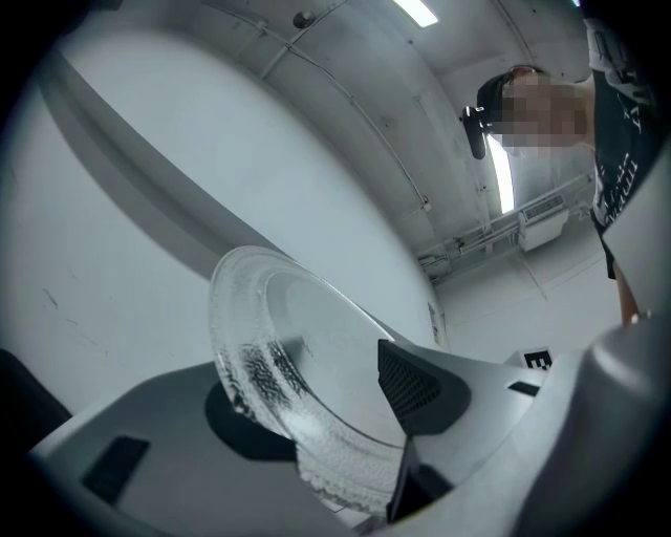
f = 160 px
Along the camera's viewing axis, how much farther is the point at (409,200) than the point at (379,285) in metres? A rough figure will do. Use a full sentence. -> How much farther the point at (409,200) is than the point at (379,285) from the camera: 0.9 m.
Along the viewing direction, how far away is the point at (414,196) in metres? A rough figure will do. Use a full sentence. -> The picture puts the point at (414,196) at a depth of 1.8 m.
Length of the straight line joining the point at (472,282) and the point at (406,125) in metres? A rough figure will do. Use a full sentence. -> The 3D distance between the point at (472,282) and the point at (406,125) comes to 2.7 m.
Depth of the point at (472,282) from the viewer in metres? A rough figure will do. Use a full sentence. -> From where the picture was taken, the point at (472,282) is about 2.4 m away.
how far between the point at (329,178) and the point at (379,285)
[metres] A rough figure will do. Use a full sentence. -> A straight line from the point at (329,178) to the point at (379,285) would be 0.8 m long.
